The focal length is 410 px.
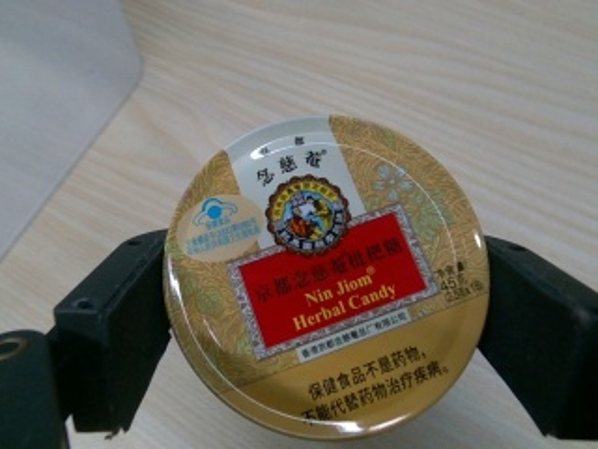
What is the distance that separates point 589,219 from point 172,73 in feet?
0.691

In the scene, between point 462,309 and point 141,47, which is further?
point 141,47

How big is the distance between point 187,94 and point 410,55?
0.393 ft

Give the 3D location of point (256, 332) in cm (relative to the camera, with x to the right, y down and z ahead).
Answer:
(-0.8, 2.1, 7.9)

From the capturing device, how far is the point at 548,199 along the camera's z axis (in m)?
0.185

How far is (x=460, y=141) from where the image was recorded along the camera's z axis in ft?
0.647

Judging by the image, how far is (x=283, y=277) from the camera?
0.081 m

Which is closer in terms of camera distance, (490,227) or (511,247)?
(511,247)

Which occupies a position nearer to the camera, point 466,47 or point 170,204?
point 170,204

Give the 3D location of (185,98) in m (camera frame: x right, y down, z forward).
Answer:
(-0.058, -0.065, 0.206)

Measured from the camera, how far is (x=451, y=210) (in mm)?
87

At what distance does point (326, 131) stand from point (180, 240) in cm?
3.9

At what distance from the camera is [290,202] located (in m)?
0.085

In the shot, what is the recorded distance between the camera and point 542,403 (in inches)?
2.88

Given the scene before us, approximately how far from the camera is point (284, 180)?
8.6 centimetres

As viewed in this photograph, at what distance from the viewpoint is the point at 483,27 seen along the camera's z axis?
0.750 feet

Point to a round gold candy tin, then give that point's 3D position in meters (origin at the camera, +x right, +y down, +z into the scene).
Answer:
(327, 275), at (0.006, 0.010, 0.082)
